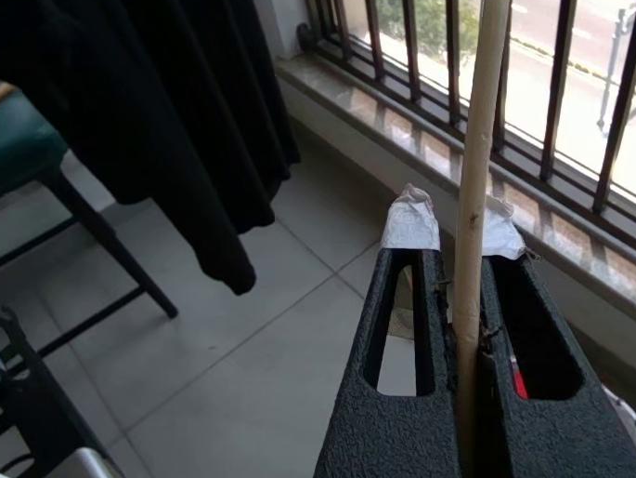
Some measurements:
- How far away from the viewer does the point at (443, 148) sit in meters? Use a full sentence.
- Measured from the camera, the point at (443, 148) is 1.32 m away.
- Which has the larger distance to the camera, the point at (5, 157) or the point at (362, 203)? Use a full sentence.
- Of the pair the point at (5, 157) and the point at (362, 203), the one farther out is the point at (362, 203).
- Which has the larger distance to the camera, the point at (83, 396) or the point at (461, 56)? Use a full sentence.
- Of the pair the point at (83, 396) and the point at (461, 56), the one farther out is the point at (83, 396).
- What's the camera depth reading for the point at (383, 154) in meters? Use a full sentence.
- The depth of the point at (383, 154) is 1.46 m.
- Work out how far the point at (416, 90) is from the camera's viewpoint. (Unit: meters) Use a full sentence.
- The depth at the point at (416, 90) is 1.37 m.
